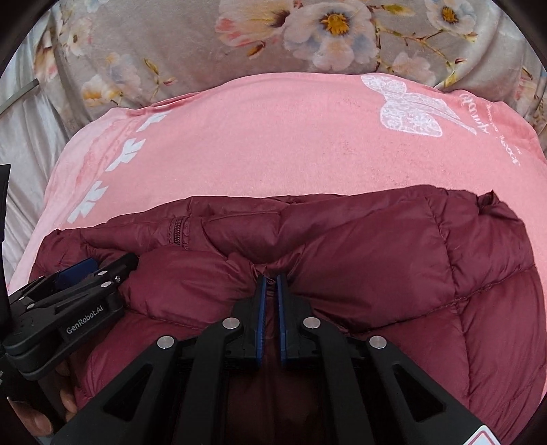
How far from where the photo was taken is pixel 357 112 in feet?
0.893

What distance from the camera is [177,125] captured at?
37.8 cm

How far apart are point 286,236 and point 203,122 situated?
344 mm

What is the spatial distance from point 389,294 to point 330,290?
0.029m

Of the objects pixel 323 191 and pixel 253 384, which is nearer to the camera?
pixel 253 384

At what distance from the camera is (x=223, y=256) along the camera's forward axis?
0.128m

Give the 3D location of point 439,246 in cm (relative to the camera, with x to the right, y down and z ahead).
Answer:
(9.1, 0.9, 9.1)

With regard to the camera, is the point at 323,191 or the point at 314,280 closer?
the point at 314,280

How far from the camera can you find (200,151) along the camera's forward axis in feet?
0.962

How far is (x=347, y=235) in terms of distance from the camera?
0.109 metres

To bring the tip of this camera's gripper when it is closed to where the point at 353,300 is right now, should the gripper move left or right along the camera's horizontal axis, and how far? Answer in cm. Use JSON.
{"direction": "right", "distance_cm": 3.6}

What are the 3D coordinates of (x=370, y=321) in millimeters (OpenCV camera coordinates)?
(44, 42, 84)

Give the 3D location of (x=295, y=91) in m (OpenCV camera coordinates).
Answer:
(0.038, -0.258, 0.334)

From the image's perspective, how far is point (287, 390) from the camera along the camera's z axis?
0.230 feet

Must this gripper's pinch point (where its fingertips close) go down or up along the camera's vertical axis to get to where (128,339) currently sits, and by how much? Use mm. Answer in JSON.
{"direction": "down", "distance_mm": 26}

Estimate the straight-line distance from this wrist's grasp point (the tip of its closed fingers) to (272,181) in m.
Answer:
0.123

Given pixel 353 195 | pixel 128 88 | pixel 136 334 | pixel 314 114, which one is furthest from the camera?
pixel 128 88

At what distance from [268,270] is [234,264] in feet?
0.066

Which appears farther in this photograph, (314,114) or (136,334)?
(314,114)

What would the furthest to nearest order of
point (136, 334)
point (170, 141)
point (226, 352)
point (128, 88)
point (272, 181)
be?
point (128, 88), point (170, 141), point (272, 181), point (136, 334), point (226, 352)

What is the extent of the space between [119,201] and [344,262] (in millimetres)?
329

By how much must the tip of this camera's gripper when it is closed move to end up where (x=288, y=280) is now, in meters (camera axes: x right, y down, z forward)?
(0.006, -0.009, -0.015)

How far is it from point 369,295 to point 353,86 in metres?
0.439

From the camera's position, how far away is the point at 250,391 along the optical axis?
0.070 metres

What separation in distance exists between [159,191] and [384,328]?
28.6 cm

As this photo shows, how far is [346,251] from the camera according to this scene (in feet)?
0.339

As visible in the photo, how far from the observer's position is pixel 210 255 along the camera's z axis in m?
0.123
